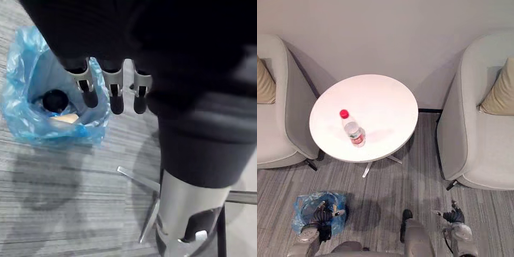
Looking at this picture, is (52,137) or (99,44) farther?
(52,137)

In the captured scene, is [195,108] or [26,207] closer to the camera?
[195,108]

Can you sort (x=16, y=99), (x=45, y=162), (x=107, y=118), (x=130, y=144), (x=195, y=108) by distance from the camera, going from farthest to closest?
(x=130, y=144), (x=45, y=162), (x=107, y=118), (x=16, y=99), (x=195, y=108)

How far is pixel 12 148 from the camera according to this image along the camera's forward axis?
51.6cm

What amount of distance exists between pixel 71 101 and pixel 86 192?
12.61 inches

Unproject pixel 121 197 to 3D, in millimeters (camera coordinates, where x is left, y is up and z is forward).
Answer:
(29, -274, 638)

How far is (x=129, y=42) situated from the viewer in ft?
0.20

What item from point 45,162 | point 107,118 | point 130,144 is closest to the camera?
point 107,118

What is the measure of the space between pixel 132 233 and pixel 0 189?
1.520 ft

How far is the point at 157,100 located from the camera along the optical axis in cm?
6.4

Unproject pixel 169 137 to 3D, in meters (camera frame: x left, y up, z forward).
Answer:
(-0.017, -0.004, 0.066)

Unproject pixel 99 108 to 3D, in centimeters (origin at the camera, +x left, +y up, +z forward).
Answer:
(7.4, 5.1, 43.1)

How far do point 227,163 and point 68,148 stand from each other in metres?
0.59

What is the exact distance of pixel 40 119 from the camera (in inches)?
12.16

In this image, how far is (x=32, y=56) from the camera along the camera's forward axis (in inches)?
13.46

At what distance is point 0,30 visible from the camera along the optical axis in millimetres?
576

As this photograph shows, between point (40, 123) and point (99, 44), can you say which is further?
point (40, 123)

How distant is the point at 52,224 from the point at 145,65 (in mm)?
604

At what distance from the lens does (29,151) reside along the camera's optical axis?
0.54 m

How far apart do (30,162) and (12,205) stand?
126 millimetres

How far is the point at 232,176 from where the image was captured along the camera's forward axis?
0.06 m

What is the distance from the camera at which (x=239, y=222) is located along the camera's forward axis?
775mm

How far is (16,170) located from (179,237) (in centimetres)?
55.7
